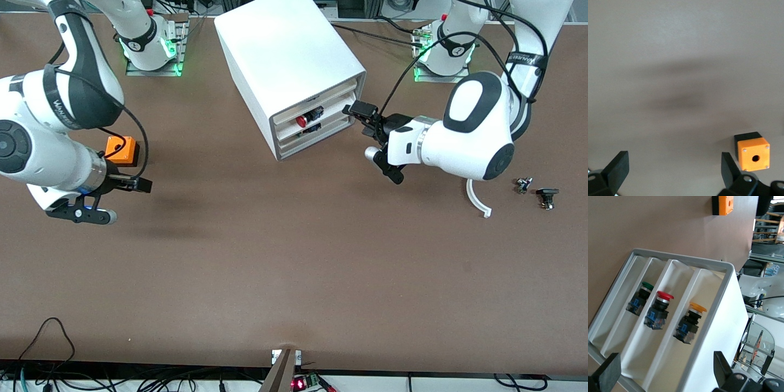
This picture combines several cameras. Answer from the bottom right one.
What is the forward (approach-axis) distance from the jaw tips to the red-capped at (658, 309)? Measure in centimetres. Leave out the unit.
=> 16.1
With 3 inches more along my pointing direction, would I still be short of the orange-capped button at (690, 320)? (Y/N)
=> Y
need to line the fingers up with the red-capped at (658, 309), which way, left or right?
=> left
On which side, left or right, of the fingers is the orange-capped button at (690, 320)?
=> right
